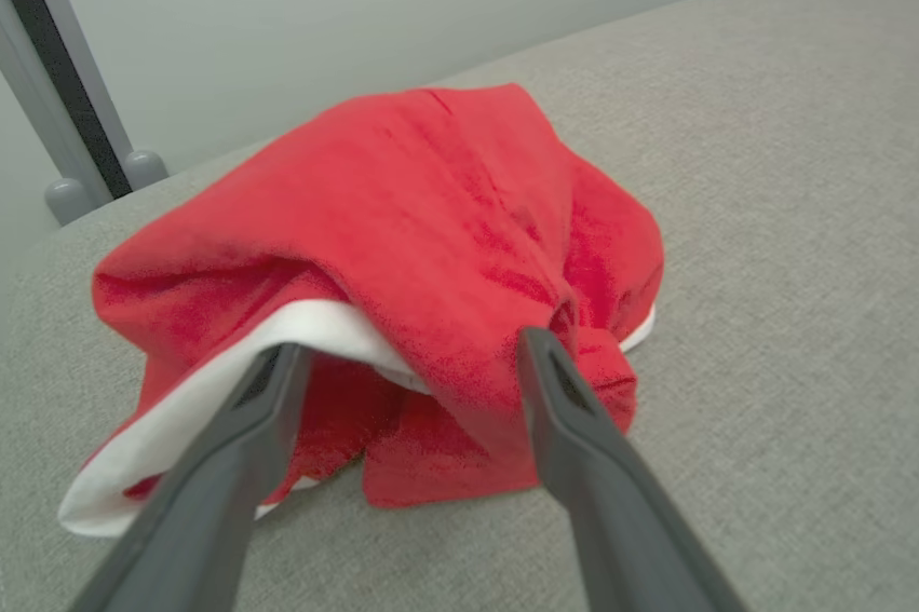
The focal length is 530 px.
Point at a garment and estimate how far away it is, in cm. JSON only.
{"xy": [415, 231], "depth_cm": 11.1}
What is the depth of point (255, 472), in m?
0.078
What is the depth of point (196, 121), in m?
0.570
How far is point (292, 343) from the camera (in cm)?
9.5
